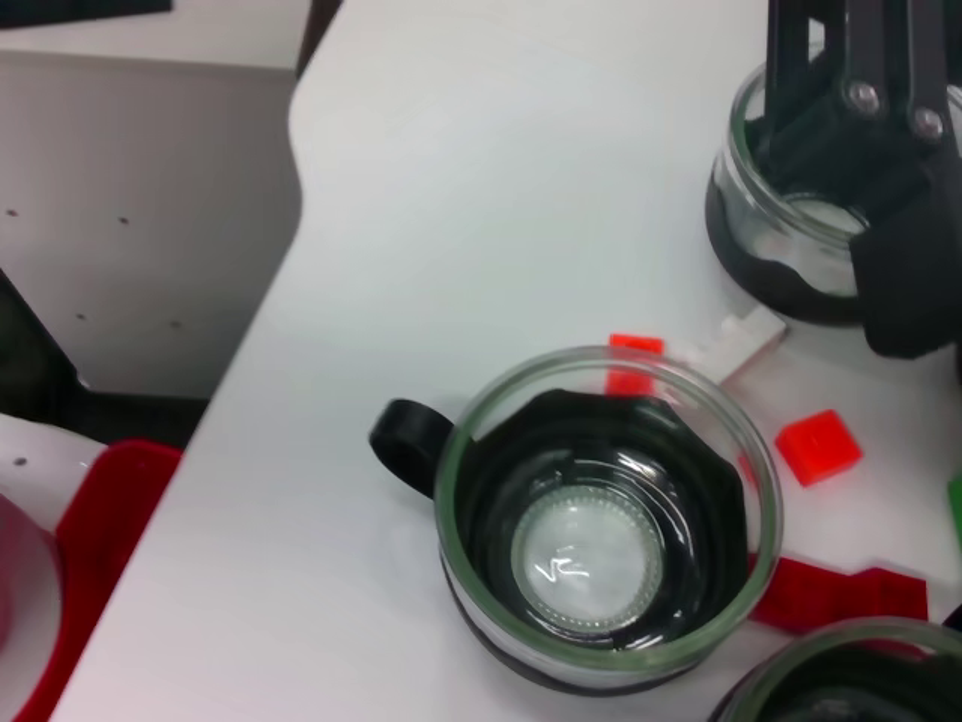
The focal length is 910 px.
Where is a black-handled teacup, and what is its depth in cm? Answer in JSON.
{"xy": [605, 518], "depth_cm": 23.8}
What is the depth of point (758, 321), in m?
0.26
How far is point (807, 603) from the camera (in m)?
0.22
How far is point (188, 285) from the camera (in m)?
0.83
